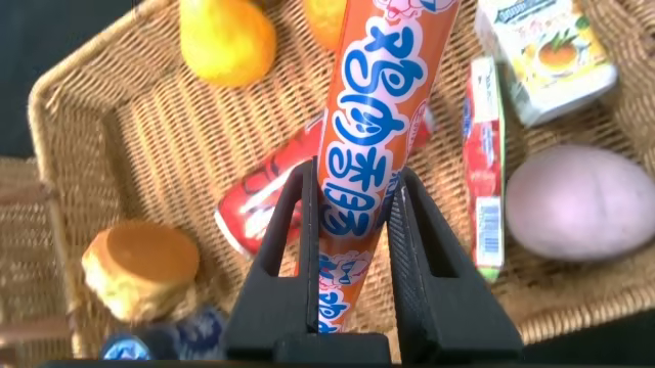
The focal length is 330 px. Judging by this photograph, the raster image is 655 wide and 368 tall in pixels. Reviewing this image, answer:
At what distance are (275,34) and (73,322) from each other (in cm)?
27.5

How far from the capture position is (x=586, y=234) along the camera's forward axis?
0.169 m

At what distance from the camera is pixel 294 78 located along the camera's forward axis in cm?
28.6

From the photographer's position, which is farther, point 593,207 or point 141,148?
point 141,148

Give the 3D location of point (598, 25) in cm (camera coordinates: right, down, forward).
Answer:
(15.9, -9.5, 19.2)

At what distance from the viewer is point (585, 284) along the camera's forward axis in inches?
7.24

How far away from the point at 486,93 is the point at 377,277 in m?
0.146

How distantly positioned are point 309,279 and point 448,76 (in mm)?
215

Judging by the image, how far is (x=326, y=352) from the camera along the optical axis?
0.214ft

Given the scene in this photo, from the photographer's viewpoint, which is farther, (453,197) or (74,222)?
(74,222)

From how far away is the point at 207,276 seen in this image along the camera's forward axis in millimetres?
290

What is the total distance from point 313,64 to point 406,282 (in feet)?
0.756

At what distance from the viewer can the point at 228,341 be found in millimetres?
71

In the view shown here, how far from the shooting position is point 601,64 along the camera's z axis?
180 millimetres

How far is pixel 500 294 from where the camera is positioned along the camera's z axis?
0.213 meters

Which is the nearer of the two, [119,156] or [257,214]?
[257,214]

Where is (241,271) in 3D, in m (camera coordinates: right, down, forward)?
(-0.071, 0.071, 0.281)
